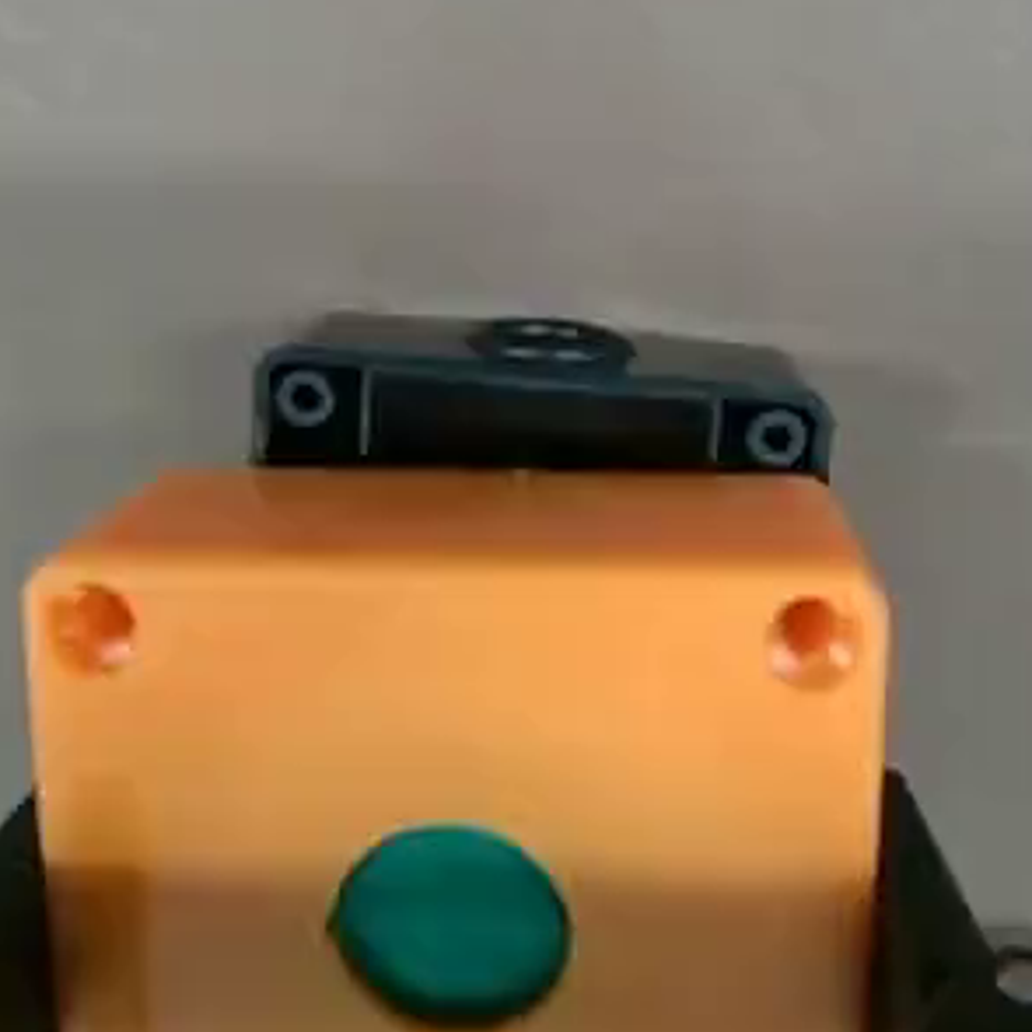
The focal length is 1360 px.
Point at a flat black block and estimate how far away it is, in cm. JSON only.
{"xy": [540, 400], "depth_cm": 16.1}
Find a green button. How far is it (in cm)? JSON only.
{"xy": [453, 918], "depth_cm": 12.4}
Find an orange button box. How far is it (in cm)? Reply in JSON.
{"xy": [453, 830], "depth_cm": 12.3}
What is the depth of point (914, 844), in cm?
12.2
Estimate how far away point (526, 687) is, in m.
0.12
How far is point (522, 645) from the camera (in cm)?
12.1
